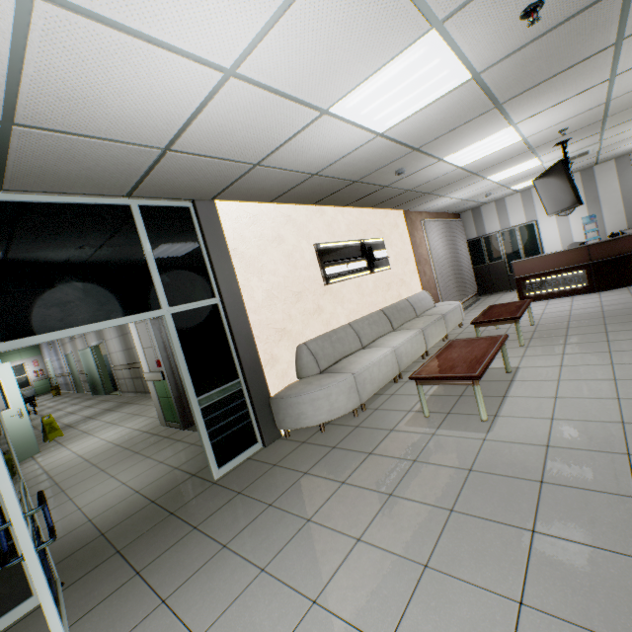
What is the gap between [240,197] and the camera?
13.9ft

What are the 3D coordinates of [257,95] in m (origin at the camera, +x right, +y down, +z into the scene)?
(-0.43, -1.62, 2.32)

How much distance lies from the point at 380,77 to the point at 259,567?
12.5 ft

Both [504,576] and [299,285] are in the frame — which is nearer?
[504,576]

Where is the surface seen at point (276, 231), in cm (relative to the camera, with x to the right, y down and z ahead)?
(-61, -132, 492)

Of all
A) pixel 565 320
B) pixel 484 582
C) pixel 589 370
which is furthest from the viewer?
pixel 565 320

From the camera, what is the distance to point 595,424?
2.83 meters

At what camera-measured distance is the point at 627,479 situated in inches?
85.0

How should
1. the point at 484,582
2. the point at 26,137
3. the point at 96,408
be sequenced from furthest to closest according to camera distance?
the point at 96,408 > the point at 26,137 > the point at 484,582

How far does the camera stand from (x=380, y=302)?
22.6 ft

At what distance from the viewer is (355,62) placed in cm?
226

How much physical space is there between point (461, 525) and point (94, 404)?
42.7ft

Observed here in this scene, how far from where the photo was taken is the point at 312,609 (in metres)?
1.85

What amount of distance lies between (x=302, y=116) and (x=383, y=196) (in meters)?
3.90

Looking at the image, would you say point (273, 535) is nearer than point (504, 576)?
No

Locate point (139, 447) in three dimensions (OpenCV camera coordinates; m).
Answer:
(-3.05, 2.28, 5.46)

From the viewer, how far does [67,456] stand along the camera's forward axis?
607 centimetres

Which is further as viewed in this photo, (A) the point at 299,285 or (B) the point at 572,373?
(A) the point at 299,285

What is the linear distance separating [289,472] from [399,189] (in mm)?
5329

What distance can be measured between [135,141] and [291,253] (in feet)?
9.29

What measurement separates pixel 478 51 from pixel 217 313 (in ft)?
11.9

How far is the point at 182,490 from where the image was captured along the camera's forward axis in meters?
3.63

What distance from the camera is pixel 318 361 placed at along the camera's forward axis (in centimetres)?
473
